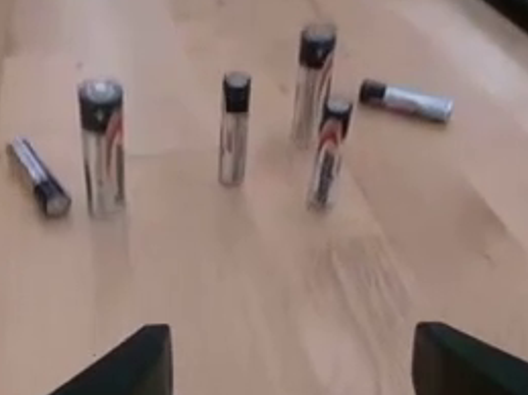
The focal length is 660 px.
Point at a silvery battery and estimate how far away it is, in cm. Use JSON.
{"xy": [319, 33], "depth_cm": 25.3}
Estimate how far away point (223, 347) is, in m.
0.195
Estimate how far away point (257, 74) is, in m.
0.331
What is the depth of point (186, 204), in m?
0.247
